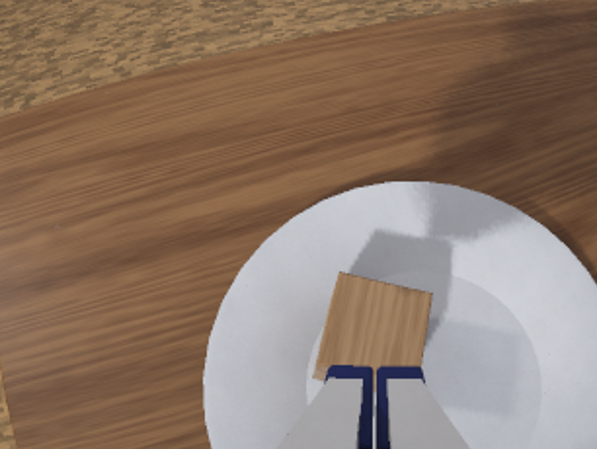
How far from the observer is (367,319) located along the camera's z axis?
0.554ft

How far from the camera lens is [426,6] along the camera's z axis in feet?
5.472

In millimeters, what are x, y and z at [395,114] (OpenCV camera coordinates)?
(51, -58, 258)

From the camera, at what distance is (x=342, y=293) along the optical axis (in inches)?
6.80

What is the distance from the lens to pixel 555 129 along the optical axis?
0.259m

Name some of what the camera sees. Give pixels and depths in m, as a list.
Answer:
- plate [484, 352]: 0.200 m
- cube [373, 325]: 0.168 m

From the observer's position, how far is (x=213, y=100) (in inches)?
10.10

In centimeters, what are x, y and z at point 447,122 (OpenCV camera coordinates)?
(8.0, -5.5, 25.7)

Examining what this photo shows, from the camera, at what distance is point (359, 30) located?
0.933 ft

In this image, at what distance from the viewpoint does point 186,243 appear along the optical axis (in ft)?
0.728

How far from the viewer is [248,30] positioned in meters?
1.568
